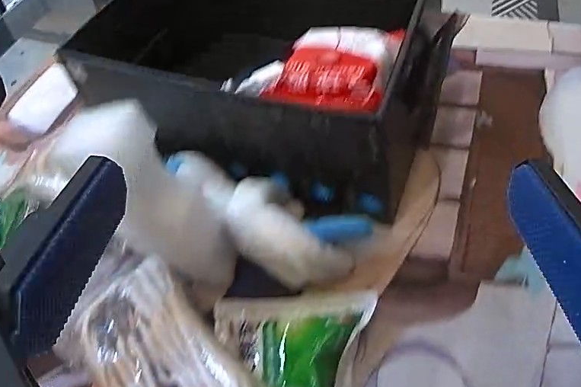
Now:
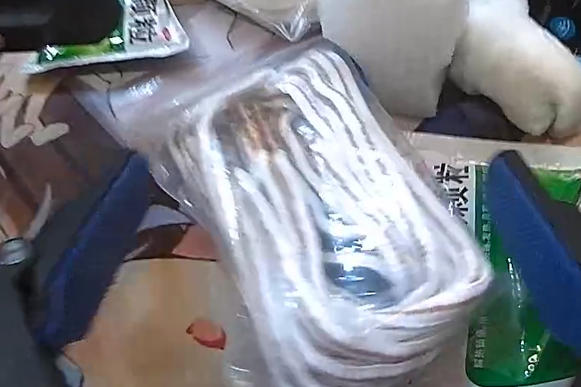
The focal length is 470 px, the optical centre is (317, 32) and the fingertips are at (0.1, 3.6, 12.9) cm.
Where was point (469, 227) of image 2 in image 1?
[254, 366]
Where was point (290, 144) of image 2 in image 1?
[135, 329]
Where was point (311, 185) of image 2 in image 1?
[148, 353]
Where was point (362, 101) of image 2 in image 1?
[172, 293]
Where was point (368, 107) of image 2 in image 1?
[175, 297]
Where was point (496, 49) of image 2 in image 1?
[246, 236]
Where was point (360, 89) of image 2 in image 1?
[164, 283]
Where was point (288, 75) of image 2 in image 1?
[130, 282]
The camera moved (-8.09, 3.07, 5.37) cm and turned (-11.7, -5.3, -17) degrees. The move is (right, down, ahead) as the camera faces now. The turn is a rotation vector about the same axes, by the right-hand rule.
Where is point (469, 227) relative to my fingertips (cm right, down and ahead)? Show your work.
In image 1: (254, 366)
Lens distortion: too large to triangulate
Depth by eye ≈ 11.2 cm
Right of the camera ≈ 4.0 cm
Down from the camera ≈ 5.1 cm
Offset = (right, down, depth) - fingertips = (4.0, 5.1, 11.2) - (0.1, 3.6, 12.9) = (3.9, 1.5, -1.7) cm
Between the fingers? maybe
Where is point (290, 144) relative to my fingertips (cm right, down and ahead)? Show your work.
In image 1: (135, 329)
Lens distortion: too large to triangulate
Depth by eye ≈ 11.6 cm
Right of the camera = (x - centre x) × depth / focal length = (290 - 317) × 11.6 / 470 = -0.7 cm
Down from the camera = (y - centre y) × depth / focal length = (144 - 32) × 11.6 / 470 = 2.8 cm
Offset = (right, down, depth) - fingertips = (-0.7, 2.8, 11.6) - (0.1, 3.6, 12.9) = (-0.8, -0.8, -1.3) cm
Between the fingers? maybe
